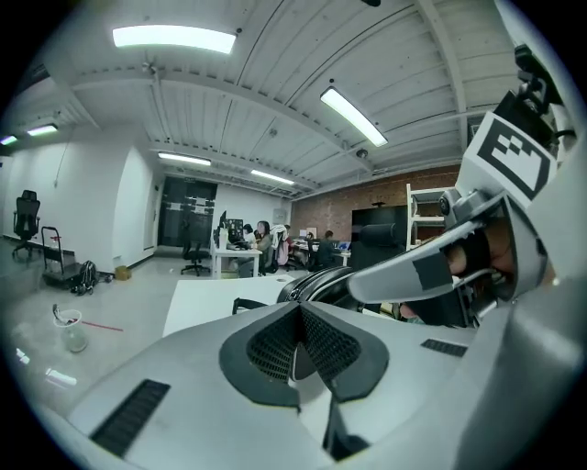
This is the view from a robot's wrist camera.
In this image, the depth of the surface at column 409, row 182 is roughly 2.269 metres.
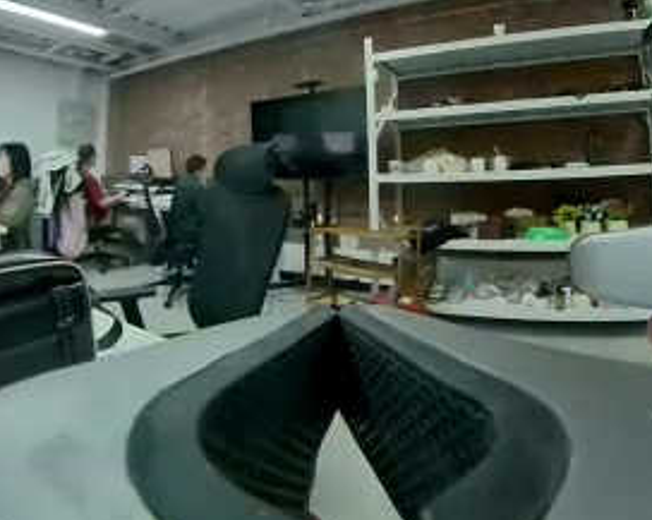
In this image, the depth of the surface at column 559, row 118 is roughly 2.217 metres.
